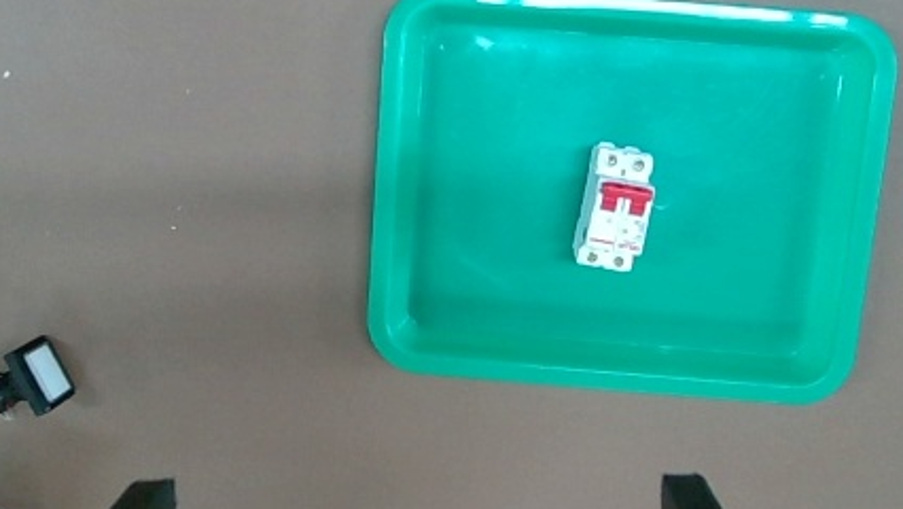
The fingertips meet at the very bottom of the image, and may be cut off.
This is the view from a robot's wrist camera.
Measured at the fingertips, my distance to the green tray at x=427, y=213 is 41.8 cm.
